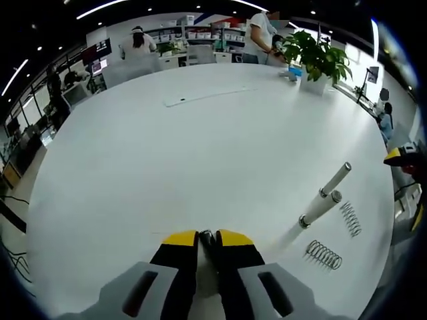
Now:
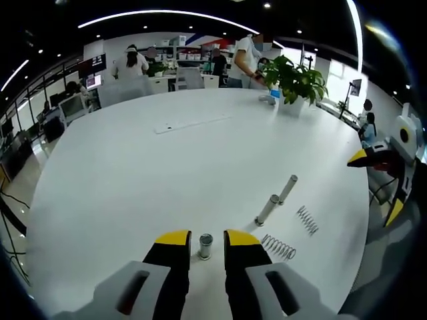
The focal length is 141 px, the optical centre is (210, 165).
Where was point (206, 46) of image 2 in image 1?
[216, 24]
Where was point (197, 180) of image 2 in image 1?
[221, 163]
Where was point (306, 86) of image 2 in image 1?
[330, 64]
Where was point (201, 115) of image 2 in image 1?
[219, 87]
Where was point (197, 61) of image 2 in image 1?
[207, 40]
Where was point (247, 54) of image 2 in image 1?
[262, 30]
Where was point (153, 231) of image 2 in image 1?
[161, 239]
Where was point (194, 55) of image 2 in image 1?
[204, 33]
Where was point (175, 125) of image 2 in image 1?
[188, 96]
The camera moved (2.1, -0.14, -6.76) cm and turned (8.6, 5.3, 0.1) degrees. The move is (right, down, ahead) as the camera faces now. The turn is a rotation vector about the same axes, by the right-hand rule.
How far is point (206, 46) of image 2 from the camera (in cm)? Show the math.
In image 1: (216, 24)
Lens distortion: too large to triangulate
Estimated depth ≈ 287.7 cm
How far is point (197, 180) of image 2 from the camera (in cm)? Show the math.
In image 1: (221, 163)
Lens distortion: small
Without the rotation = (221, 163) rotated by (-8.6, -5.3, -0.1) degrees = (208, 184)
Disparity in x = 208 - 197 = 11 px
Pixels from centre = 208 - 210 = -2 px
Depth = (focal length * move right - pixels from centre * move ahead) / disparity = (141 * 2.1 - (-2) * (-6.76)) / 11 = (296.1 - 13.52) / 11 = 282.58 / 11 = 25.7 cm
